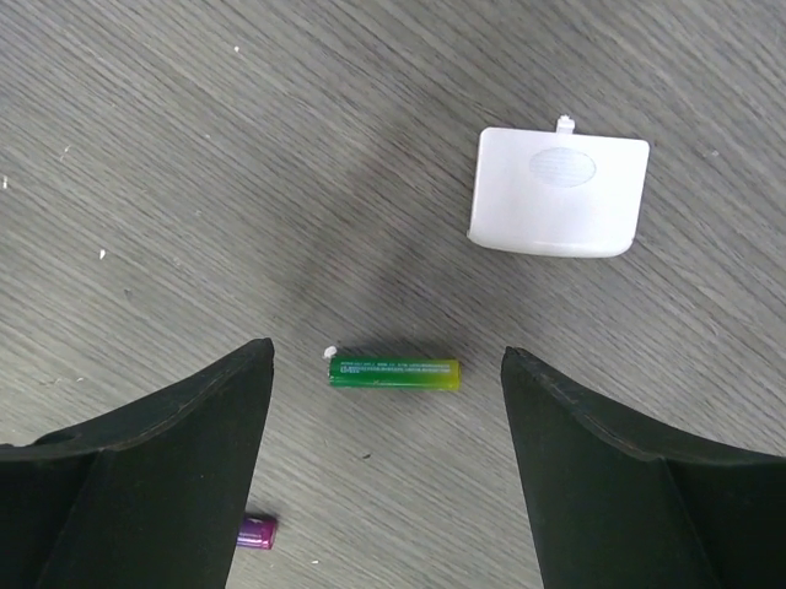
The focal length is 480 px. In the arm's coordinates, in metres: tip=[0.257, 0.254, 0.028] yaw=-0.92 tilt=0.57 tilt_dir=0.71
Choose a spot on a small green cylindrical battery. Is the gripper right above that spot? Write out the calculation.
Small green cylindrical battery: pixel (372, 373)
Going straight down, the gripper lands at: (388, 336)
Offset right in the picture ≈ -0.005 m
Offset up in the picture ≈ -0.008 m
Picture right, in the arm's axes = (cos(yaw), sin(yaw)) = (cos(-0.92), sin(-0.92)) = (0.606, -0.796)
Picture up, in the arm's axes = (-sin(yaw), cos(yaw)) = (0.796, 0.606)
Move = offset right * picture right + offset up * picture up = -0.005 * (0.606, -0.796) + (-0.008) * (0.796, 0.606) = (-0.009, -0.001) m
New position = tip + move = (0.257, 0.254) + (-0.009, -0.001) = (0.248, 0.253) m
Distance to move = sqrt((-0.009)^2 + (-0.001)^2) = 0.009 m
Lined up (within 0.02 m)? 0.009 < 0.02, so yes
